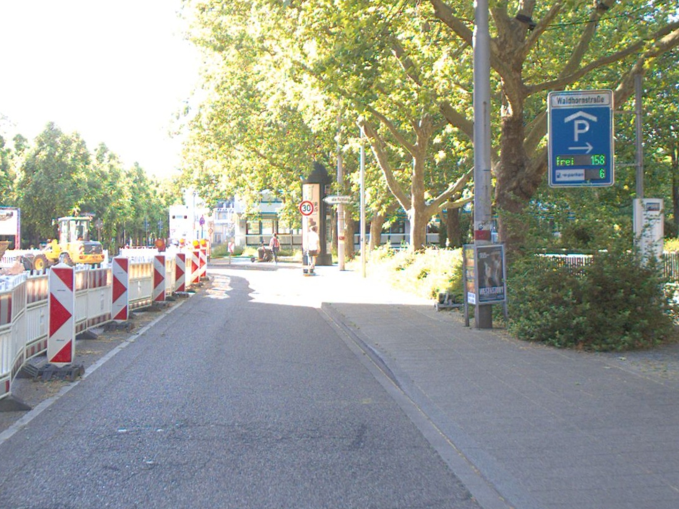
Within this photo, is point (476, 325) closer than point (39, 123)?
Yes

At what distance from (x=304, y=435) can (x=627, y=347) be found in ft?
20.9

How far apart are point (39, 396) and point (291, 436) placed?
3.20m

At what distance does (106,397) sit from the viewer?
991 centimetres

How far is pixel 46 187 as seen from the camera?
6589 cm

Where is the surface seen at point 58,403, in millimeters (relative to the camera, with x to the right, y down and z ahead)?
(-2687, 1363, 9468)

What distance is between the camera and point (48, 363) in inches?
490

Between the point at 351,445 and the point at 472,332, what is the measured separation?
7805 mm

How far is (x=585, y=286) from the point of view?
13228 millimetres

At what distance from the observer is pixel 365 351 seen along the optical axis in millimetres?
14336

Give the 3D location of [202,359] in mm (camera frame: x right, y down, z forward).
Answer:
(-1815, 1327, 13147)

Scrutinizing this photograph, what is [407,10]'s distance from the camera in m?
16.7

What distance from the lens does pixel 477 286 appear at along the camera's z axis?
15.7m

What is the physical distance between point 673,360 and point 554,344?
67.1 inches

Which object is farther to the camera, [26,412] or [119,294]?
[119,294]

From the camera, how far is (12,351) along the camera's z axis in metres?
8.85

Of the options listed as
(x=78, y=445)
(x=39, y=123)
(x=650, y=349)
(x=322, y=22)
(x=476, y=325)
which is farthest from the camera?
(x=39, y=123)

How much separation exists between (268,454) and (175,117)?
149 ft

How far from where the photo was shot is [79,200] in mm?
68102

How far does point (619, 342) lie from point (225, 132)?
4650cm

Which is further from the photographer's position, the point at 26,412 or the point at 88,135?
the point at 88,135

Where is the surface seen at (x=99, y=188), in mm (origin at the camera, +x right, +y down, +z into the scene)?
(-18289, -4794, 75365)

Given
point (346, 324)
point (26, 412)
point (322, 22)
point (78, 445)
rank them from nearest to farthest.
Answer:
1. point (78, 445)
2. point (26, 412)
3. point (346, 324)
4. point (322, 22)
